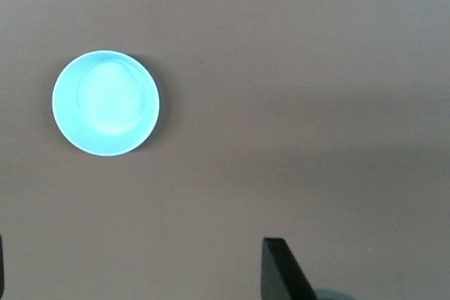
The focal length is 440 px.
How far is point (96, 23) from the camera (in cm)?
52.1
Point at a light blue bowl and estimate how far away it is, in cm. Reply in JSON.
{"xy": [105, 91], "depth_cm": 53.1}
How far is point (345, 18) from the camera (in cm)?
51.2
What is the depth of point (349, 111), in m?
0.53
